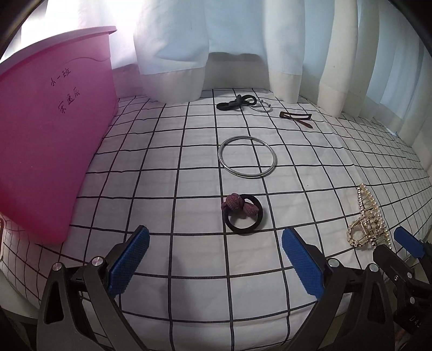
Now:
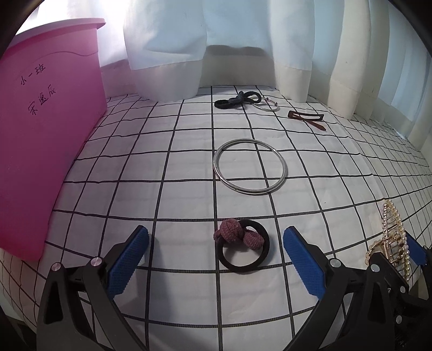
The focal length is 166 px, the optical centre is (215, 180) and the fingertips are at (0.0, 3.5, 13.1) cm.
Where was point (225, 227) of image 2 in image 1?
[230, 198]
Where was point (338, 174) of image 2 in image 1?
[320, 163]
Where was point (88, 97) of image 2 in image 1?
[104, 99]
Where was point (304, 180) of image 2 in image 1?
[290, 168]
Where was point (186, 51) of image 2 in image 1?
[192, 59]
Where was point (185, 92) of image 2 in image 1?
[190, 96]
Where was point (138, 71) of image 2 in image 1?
[147, 76]
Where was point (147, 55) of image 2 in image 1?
[156, 62]
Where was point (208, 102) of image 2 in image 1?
[211, 105]
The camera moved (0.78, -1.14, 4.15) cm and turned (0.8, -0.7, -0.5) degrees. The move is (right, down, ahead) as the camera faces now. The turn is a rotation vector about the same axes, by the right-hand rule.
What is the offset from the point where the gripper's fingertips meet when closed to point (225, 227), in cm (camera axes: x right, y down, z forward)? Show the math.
In image 1: (230, 198)
Lens distortion: small
With the camera's turn undone = (230, 198) rotated by (-0.8, 0.7, 0.5) degrees = (232, 201)
Shift in y = 201 − 227 = -26 px
Pixels from centre = 201 − 180 = 21 px
Depth = (focal length × move down − pixels from centre × move ahead) ÷ shift = (166 × (-1.14) − 21 × 4.15) ÷ (-26) = (-189.24 − 87.15) ÷ (-26) = -276.39 ÷ (-26) = 10.6 cm
Right of the camera = (x − centre x) × depth ÷ focal length = (225 − 215) × 10.6 ÷ 166 = 0.6 cm
Down from the camera = (y − centre y) × depth ÷ focal length = (227 − 180) × 10.6 ÷ 166 = 3.0 cm
Offset = (right, down, depth) − fingertips = (0.6, 3.0, 10.6) − (0.0, 3.5, 13.1) = (0.6, -0.5, -2.5) cm
Would the fingertips close on that exact spot? maybe
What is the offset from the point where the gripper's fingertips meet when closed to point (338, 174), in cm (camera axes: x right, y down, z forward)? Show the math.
In image 1: (320, 163)
Lens distortion: too large to triangulate
Depth by eye ≈ 15.0 cm
Right of the camera ≈ 13.8 cm
Down from the camera ≈ -0.7 cm
Offset = (right, down, depth) − fingertips = (13.8, -0.7, 15.0) − (0.0, 3.5, 13.1) = (13.8, -4.2, 1.9) cm
Would the fingertips close on that exact spot? no
